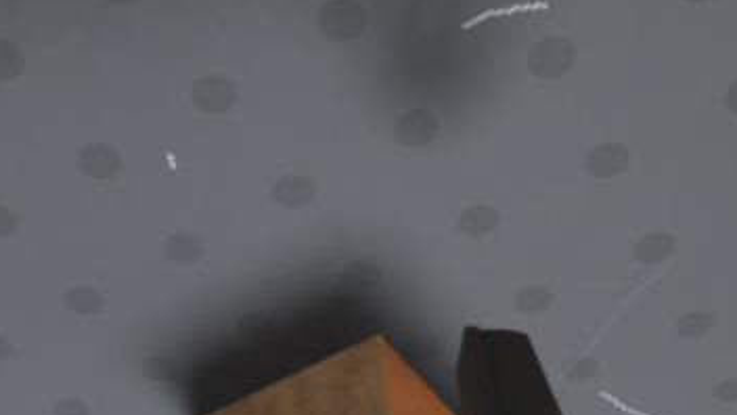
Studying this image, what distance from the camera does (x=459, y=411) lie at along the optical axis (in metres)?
0.16

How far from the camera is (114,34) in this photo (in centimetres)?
10.6

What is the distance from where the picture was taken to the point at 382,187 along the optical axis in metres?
0.12

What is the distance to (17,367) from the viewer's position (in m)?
0.14

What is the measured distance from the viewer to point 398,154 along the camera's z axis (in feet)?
0.40

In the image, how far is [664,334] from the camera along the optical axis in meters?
0.15
